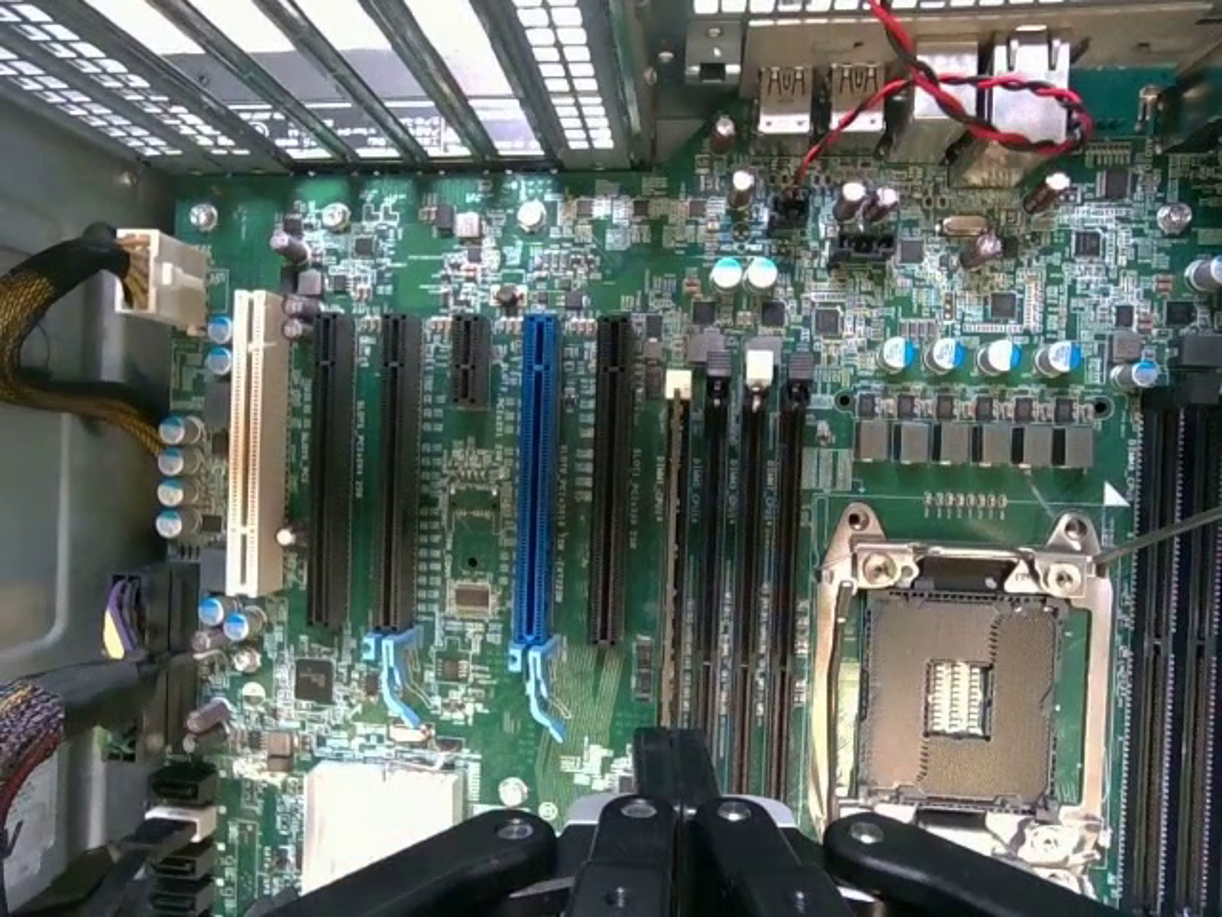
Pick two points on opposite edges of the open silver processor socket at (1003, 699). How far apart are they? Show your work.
True size ≈ 7.8 cm
Endpoints: (810, 690), (1108, 704)
Apparent size = √((1108 - 810)² + (704 - 690)²) = 298 px
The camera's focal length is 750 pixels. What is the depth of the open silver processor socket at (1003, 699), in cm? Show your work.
Distance from the camera = focal length · true size / apparent size = 750 · 7.8 / 298 = 19.6 cm
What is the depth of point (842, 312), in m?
0.205
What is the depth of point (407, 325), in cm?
20.8
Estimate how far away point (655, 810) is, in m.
0.100
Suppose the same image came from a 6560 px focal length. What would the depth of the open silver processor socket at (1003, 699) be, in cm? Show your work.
Distance from the camera = focal length · true size / apparent size = 6560 · 7.8 / 298 = 171.7 cm
